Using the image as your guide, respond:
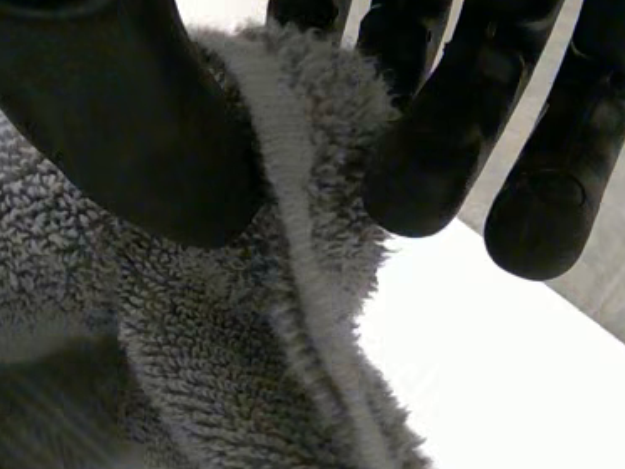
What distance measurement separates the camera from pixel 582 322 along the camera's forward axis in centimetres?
63.8

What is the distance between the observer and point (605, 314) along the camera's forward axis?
66.9cm

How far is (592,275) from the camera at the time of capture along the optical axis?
0.680m

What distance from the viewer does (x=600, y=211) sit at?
0.674 m

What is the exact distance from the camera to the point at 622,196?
0.659 metres

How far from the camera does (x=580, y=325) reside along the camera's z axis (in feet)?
2.081

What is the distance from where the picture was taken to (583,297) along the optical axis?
685 millimetres

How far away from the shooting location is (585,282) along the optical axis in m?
0.684
